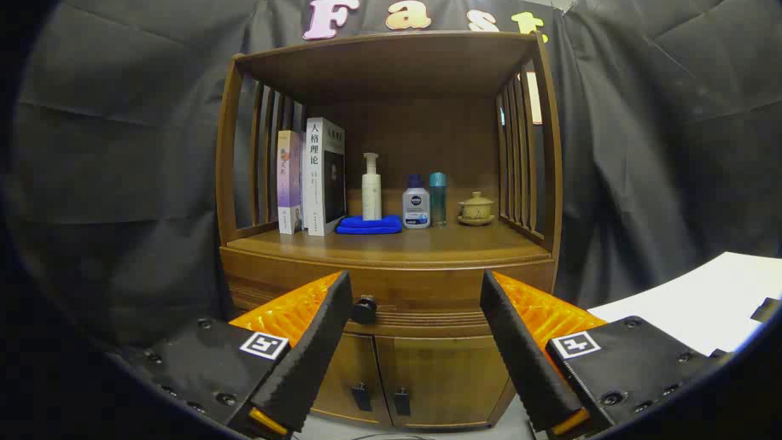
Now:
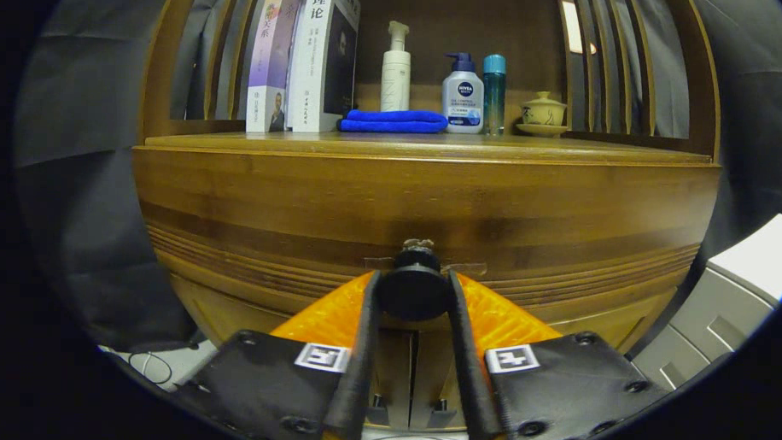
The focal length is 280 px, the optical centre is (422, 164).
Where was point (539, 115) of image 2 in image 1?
[470, 212]
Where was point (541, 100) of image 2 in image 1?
[473, 200]
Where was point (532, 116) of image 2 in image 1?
[465, 213]
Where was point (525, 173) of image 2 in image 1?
[408, 274]
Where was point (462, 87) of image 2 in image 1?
[413, 199]
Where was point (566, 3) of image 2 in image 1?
[500, 107]
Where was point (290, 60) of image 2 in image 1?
[301, 188]
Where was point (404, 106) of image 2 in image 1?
[377, 212]
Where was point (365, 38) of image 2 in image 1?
[350, 153]
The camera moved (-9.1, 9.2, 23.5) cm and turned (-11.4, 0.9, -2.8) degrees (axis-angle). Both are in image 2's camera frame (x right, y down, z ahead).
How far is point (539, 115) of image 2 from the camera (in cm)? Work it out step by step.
In image 1: (470, 212)
Lens distortion: too large to triangulate
Depth by eye ≈ 41.8 cm
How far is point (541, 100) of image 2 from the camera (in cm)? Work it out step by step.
In image 1: (473, 200)
Lens distortion: too large to triangulate
Depth by eye ≈ 42.9 cm
